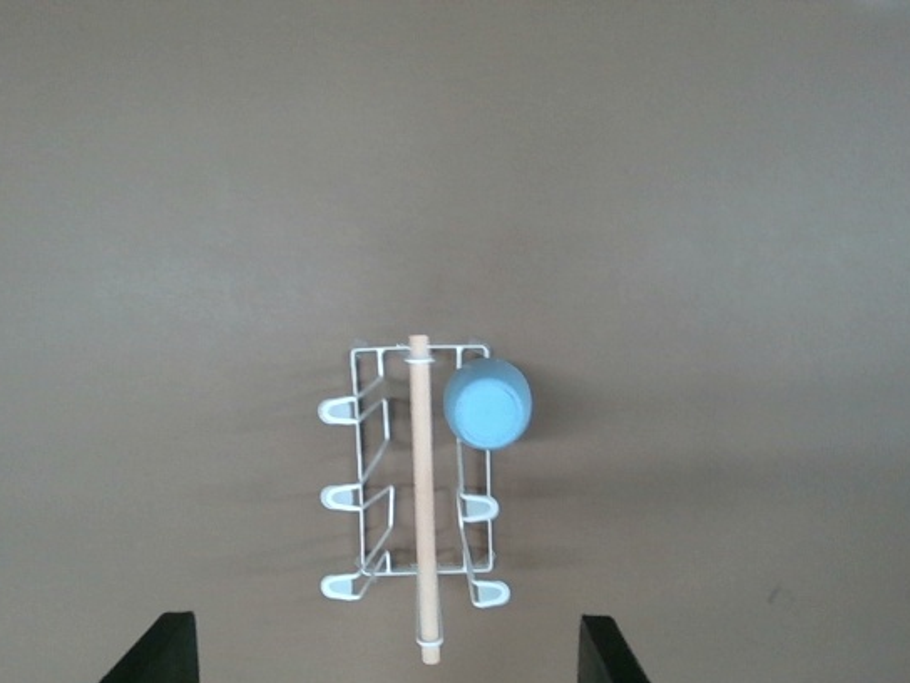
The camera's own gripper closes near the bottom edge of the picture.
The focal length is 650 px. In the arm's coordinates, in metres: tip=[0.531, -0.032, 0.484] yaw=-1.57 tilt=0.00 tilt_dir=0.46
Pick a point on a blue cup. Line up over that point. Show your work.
Blue cup: at (487, 392)
Going straight down, the gripper lands at: (415, 456)
Error right in the image: about 0.054 m
Error up in the image: about 0.045 m
Image right, in the arm's axes = (cos(yaw), sin(yaw)) = (cos(-1.57), sin(-1.57)) = (0.001, -1.000)
Image up, in the arm's axes = (-sin(yaw), cos(yaw)) = (1.000, 0.001)
Move = error right * image right + error up * image up = 0.054 * (0.001, -1.000) + 0.045 * (1.000, 0.001) = (0.045, -0.054) m
Target = tip + move = (0.531, -0.032) + (0.045, -0.054) = (0.576, -0.086) m
Length of the move = sqrt(0.045^2 + (-0.054)^2) = 0.070 m
Lined up already (within 0.02 m)? 0.070 >= 0.02, so no
